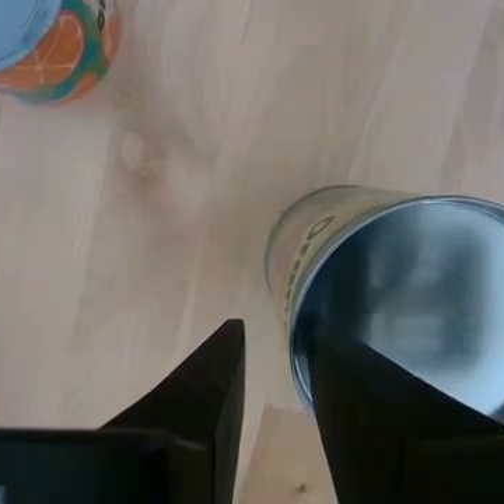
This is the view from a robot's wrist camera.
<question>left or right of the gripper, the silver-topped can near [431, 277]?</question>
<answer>Right</answer>
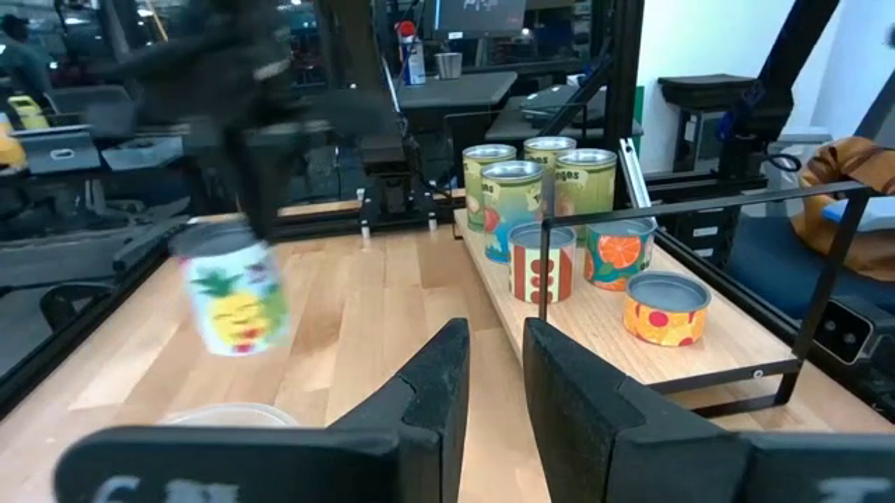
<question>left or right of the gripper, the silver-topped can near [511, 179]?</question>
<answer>Right</answer>
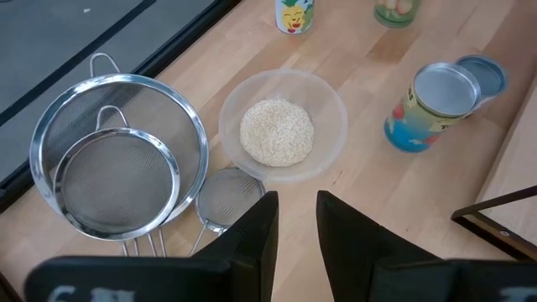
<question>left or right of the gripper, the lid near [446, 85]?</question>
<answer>Right</answer>
